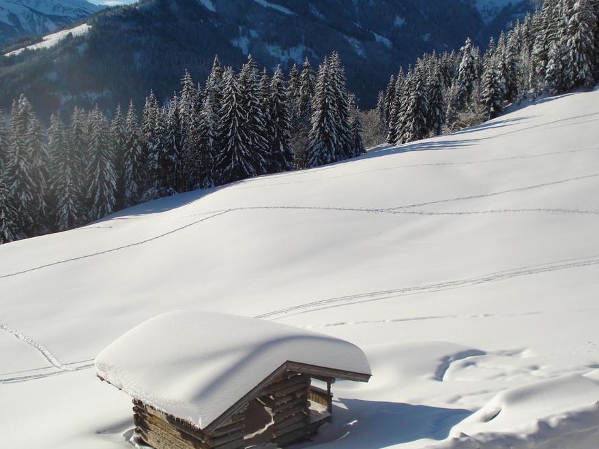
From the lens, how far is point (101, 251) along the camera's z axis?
2897 centimetres

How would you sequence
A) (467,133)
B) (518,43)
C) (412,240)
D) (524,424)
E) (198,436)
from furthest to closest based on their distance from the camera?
(518,43)
(467,133)
(412,240)
(198,436)
(524,424)

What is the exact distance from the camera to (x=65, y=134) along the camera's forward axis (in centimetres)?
5131

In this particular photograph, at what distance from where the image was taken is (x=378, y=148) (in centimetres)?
7016

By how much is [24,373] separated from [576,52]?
2167 inches

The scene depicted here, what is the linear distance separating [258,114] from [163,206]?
15326 mm

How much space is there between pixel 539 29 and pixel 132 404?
68009 millimetres

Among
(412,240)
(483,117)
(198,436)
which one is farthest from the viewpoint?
(483,117)

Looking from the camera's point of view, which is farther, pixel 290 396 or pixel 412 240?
pixel 412 240

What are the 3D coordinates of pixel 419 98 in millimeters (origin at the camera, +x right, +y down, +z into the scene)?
(13940, -14645, 59818)

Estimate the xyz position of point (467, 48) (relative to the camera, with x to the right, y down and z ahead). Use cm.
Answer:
(2209, -2316, 6798)

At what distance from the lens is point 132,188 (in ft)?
180

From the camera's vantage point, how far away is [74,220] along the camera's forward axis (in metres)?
50.0

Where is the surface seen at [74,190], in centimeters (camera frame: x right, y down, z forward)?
(-2241, -340, 5046)

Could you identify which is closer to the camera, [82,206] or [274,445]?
[274,445]

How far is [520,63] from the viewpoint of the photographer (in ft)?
254

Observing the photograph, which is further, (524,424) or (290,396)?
(290,396)

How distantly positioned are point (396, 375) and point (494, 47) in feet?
250

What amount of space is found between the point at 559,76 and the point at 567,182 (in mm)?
31623

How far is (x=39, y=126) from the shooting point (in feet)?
164

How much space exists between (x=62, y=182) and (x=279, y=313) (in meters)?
39.8

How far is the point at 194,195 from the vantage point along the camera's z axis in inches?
1687

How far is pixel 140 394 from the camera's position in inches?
345
